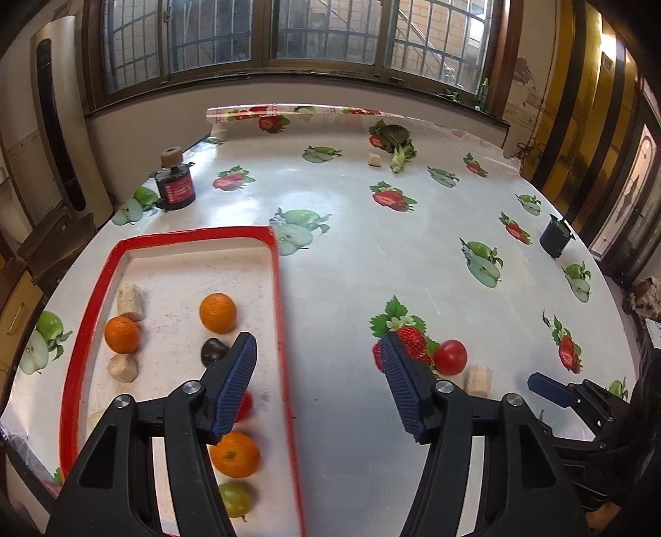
Prompt: Which of the leafy vegetable seen at (396, 144) and the red-rimmed tray seen at (275, 289) is the camera farther from?
Response: leafy vegetable

Prompt: depth of the dark plum seen at (212, 350)
[mm] Digits only.
Response: 180

Prompt: Who's closer to the camera, the point at (150, 167) or the small chunk seen at (374, 159)?
Response: small chunk seen at (374, 159)

Prompt: I'm wondering how far the leafy vegetable seen at (396, 144) is from the red-rimmed tray seen at (275, 289). [mm] Digits only.
Response: 455

Prompt: Give me the depth of the point at (243, 152). [mm] Digits only.
Response: 482

